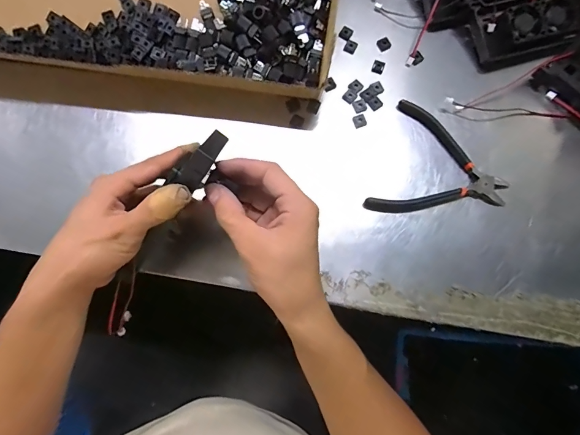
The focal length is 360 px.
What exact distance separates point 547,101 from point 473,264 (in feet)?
0.72

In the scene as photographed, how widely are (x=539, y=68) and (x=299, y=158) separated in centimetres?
29.2

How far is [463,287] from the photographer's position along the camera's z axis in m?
0.37

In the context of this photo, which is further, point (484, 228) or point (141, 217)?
point (484, 228)

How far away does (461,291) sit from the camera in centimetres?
36.7

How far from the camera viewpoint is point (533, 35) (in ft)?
1.34

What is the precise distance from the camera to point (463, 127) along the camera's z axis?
41.0 cm

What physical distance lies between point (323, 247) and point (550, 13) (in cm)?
37.0

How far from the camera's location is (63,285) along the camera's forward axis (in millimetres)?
271

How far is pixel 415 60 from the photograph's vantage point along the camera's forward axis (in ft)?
1.37

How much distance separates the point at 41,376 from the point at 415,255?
0.35 metres

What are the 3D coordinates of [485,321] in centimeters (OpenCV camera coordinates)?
(19.8, 10.5, 36.4)

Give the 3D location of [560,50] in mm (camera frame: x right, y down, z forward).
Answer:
(308, -190, 410)

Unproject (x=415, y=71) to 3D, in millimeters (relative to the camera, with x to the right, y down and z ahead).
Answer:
(146, -170, 419)

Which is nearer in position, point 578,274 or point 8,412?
point 8,412

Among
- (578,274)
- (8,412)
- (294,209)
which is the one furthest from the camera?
(578,274)

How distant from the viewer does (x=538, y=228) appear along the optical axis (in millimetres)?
390

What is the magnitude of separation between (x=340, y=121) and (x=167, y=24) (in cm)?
22.0

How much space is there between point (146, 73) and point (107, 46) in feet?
0.26

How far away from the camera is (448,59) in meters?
0.42

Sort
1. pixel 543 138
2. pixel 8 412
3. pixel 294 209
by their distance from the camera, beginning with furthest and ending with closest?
pixel 543 138, pixel 8 412, pixel 294 209

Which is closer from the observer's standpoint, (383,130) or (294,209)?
(294,209)

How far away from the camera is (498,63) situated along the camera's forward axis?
0.42 metres
